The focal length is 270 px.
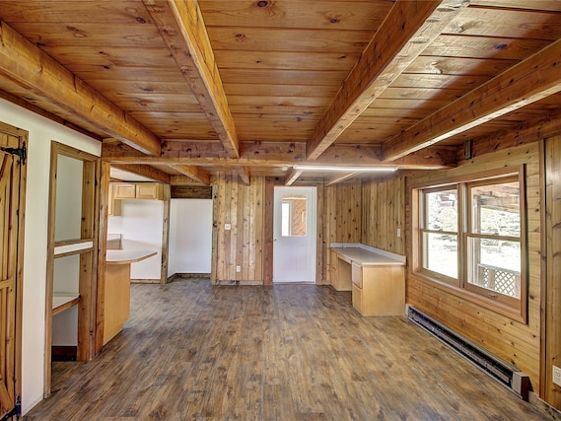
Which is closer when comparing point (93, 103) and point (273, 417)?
point (93, 103)

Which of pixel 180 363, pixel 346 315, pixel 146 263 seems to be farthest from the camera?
pixel 146 263

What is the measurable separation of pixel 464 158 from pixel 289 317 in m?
2.94

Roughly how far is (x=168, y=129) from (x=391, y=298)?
3.69 metres

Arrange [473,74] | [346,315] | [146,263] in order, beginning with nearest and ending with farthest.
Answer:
[473,74] < [346,315] < [146,263]

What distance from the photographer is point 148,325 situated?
347 cm

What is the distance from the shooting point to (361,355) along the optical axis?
112 inches

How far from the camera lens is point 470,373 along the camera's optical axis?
2.56 metres

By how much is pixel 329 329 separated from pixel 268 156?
233 cm

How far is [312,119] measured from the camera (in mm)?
2117

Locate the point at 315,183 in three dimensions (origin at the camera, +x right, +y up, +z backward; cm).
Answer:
(72, 56, -569)

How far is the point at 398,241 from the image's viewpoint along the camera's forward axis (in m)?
4.20

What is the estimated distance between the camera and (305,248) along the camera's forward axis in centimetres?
576

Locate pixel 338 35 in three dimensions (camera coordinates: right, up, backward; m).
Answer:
(0.24, 0.73, -1.14)

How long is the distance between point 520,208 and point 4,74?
3.66m

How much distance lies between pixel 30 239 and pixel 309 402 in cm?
247

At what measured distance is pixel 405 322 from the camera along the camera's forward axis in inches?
147

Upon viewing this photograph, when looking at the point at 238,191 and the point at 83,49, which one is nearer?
the point at 83,49

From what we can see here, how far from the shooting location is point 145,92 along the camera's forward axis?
5.47ft

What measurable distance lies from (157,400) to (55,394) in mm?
852

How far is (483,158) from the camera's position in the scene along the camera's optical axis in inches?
107

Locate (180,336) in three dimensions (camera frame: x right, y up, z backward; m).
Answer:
(-1.19, -1.50, -3.18)

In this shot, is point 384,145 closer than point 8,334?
No
